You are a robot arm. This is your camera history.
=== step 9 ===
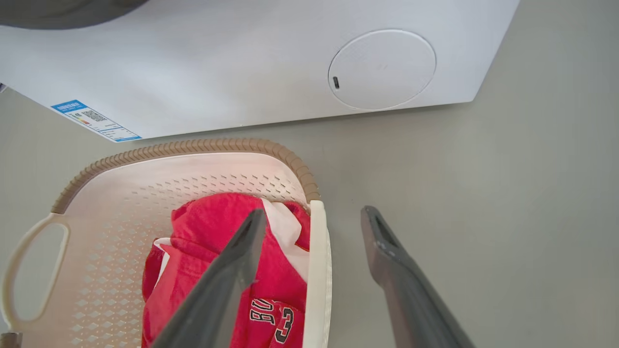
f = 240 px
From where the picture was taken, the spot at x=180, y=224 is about 0.213 m away.
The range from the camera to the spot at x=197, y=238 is 0.211 m.
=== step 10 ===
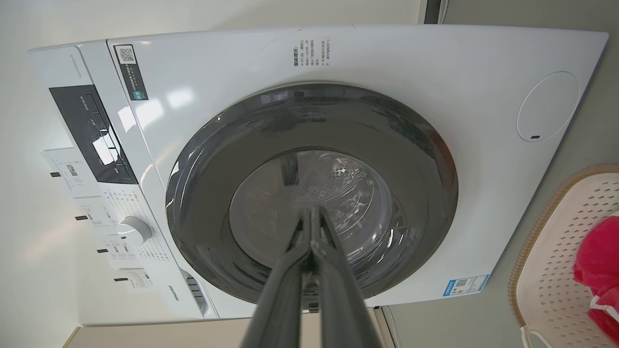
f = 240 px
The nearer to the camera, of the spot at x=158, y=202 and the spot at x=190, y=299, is the spot at x=158, y=202.
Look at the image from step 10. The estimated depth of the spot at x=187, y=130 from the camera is 0.274 m.
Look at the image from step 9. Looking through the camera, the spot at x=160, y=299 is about 0.196 m away.
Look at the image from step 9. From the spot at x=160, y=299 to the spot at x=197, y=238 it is 0.057 m.
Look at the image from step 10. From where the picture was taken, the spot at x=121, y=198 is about 0.324 m away.
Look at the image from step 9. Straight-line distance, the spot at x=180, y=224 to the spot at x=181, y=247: 0.021 m.
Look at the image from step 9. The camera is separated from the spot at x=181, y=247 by 0.206 m.
